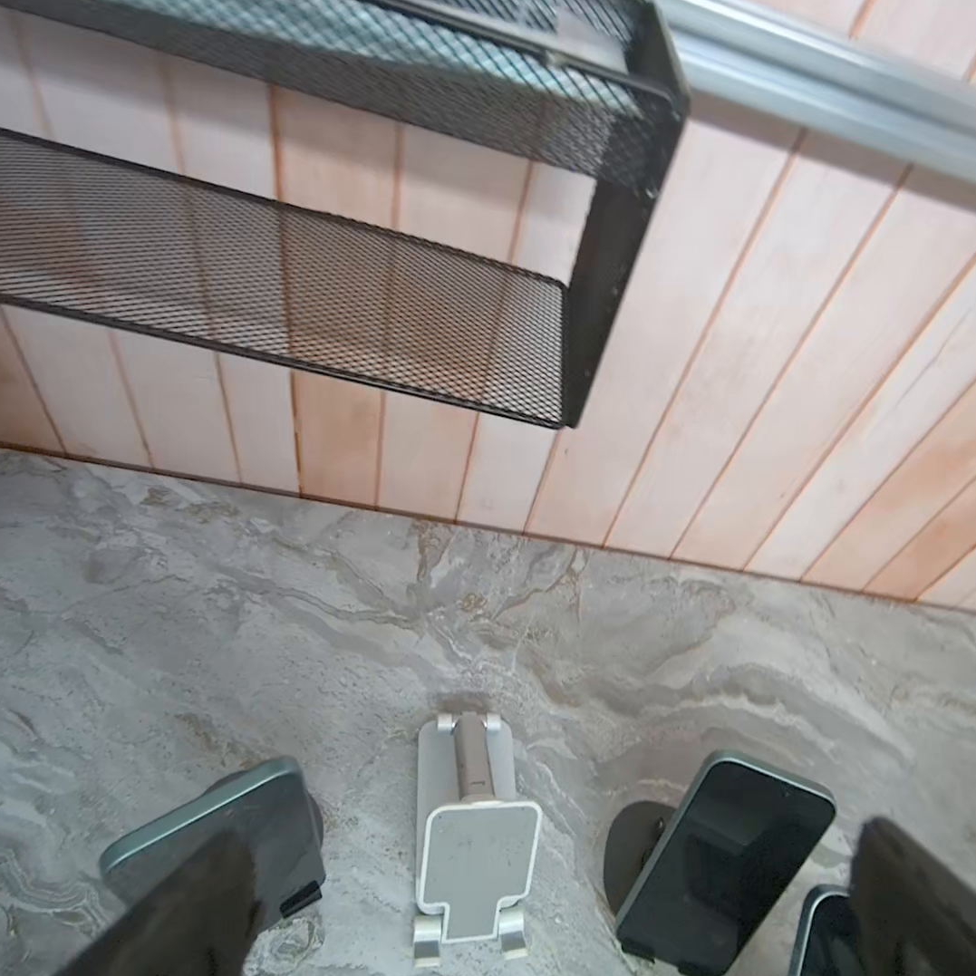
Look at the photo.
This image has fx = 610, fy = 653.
the white stand located at column 475, row 822 separation from fingertips: 27.4 cm.
distance from camera to the dark round stand located at column 638, row 826: 43.4 cm.
left/right shift for the dark round stand located at column 638, row 826: 6.6 cm right.
